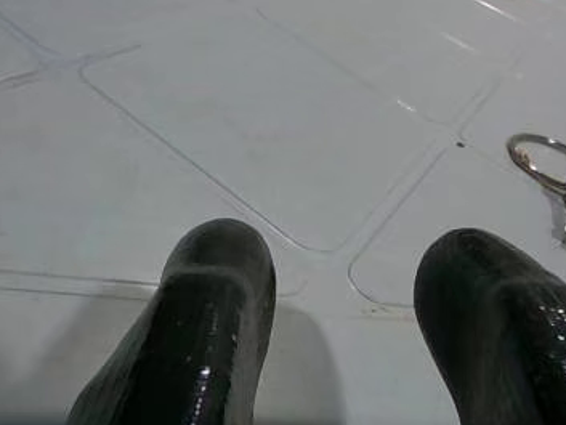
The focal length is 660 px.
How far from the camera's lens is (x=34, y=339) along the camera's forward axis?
12.2 cm

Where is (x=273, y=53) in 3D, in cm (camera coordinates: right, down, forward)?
(-0.4, -6.6, 26.7)

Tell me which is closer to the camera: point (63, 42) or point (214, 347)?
point (214, 347)

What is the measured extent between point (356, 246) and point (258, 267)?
8.7 cm

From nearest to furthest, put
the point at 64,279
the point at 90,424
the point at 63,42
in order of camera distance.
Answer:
the point at 90,424
the point at 64,279
the point at 63,42

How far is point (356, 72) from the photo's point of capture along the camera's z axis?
0.274 metres

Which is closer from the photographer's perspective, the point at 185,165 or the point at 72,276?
the point at 72,276

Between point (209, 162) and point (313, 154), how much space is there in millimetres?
37

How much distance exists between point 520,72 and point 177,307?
0.310 metres

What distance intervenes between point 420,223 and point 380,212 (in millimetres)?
13

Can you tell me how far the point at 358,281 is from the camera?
0.165 meters

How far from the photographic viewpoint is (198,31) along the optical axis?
264mm

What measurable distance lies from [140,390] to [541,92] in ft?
1.006

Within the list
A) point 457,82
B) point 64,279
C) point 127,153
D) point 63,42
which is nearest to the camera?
point 64,279

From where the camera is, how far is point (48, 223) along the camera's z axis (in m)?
0.149

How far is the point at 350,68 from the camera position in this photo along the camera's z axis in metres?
0.278

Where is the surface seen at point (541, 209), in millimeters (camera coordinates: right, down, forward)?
(90, -1, 223)

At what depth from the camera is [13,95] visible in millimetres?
189

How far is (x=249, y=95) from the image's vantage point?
0.755 ft

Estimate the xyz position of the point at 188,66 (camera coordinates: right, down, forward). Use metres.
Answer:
(-0.034, -0.053, 0.235)

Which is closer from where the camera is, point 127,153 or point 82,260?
point 82,260

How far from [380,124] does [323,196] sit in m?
0.061

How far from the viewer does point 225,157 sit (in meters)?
0.193
